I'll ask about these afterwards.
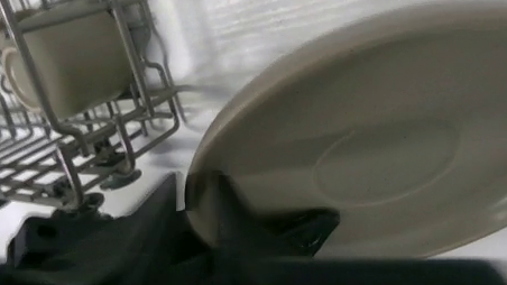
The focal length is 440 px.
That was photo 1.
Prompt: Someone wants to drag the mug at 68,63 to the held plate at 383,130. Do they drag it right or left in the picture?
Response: Right

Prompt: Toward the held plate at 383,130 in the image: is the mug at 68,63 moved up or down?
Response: Down

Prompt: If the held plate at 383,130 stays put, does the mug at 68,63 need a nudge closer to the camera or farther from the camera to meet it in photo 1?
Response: Closer

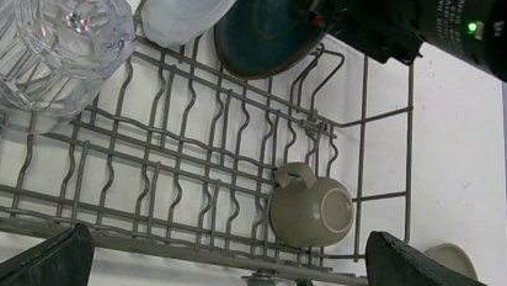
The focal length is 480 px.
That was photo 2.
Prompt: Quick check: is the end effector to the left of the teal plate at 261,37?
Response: Yep

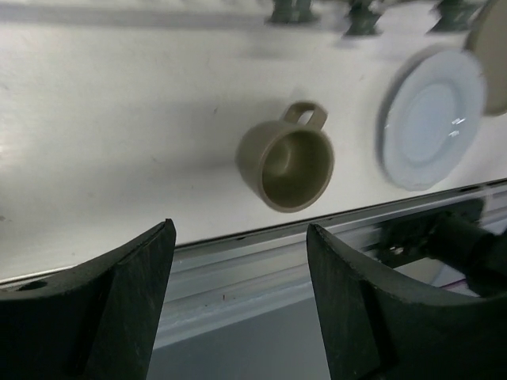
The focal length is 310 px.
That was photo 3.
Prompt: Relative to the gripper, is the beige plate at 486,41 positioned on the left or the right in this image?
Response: Right

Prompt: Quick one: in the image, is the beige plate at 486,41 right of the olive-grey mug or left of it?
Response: Right

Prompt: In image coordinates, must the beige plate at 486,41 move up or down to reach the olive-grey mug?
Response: Down

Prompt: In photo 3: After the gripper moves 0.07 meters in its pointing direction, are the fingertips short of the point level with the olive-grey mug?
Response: Yep

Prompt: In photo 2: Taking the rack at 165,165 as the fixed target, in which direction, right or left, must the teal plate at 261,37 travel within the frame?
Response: Left

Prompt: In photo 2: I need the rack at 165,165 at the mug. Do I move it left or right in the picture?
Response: Right

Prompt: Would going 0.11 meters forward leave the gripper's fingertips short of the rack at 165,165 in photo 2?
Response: Yep

